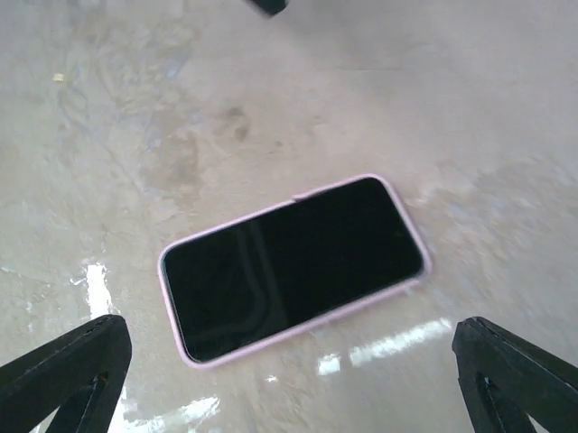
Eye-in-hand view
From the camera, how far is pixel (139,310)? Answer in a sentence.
The depth of pixel (139,310) is 209 mm.
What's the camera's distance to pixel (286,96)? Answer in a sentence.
Looking through the camera, pixel (286,96) is about 266 mm away.
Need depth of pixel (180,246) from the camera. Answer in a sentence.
The distance between the lens and pixel (180,246) is 212 mm.
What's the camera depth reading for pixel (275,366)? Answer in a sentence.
From the look of it, pixel (275,366) is 197 mm from the camera.
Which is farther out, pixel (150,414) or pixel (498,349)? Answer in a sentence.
Of pixel (150,414) and pixel (498,349), the more distant from the viewpoint is pixel (150,414).
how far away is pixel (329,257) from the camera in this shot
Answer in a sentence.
The range from the camera to pixel (329,257) is 209 mm.
